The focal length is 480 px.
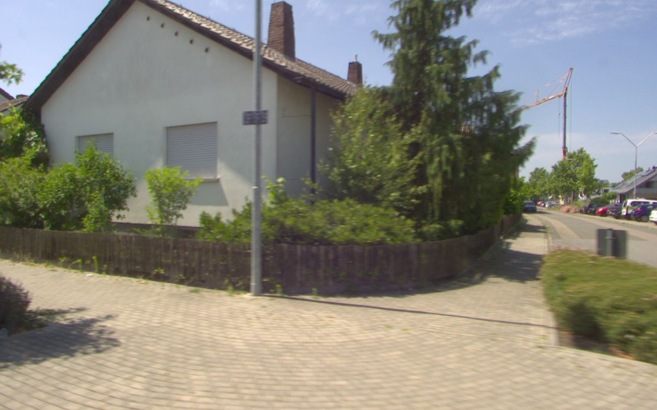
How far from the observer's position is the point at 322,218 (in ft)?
24.9

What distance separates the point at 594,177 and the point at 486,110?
70899mm

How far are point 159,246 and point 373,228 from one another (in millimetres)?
3673

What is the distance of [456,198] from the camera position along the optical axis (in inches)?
412

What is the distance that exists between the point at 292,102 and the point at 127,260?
4.90 m

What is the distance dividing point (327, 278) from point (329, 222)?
1.79 m

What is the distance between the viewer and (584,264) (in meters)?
7.97

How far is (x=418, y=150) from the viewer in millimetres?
11247

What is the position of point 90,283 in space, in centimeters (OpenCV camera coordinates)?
(-406, 130, 792)

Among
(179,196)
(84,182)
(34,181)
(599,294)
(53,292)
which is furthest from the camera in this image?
(34,181)

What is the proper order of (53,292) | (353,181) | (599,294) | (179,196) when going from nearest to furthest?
1. (599,294)
2. (53,292)
3. (353,181)
4. (179,196)

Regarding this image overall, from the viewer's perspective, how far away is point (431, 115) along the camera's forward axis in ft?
35.5

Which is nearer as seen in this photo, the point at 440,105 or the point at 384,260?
the point at 384,260

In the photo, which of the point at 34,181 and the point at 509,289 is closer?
the point at 509,289

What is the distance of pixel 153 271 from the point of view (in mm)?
8252

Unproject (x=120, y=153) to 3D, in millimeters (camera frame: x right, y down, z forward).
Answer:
(-5884, -1397, 13200)

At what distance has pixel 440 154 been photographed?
10013mm

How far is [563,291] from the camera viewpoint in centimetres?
625

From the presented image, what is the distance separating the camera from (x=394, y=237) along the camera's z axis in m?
7.93

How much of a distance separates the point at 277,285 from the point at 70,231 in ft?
16.6

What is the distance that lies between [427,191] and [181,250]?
4.93 metres

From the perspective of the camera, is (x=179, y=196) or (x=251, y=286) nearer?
(x=251, y=286)

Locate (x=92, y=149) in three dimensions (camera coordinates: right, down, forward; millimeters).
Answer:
(-5927, -1332, 11676)
